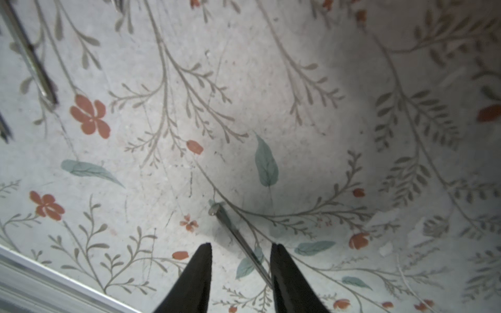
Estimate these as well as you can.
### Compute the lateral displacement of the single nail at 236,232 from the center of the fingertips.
Left 0.5 centimetres

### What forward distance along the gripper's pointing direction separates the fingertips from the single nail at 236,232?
1.2 centimetres

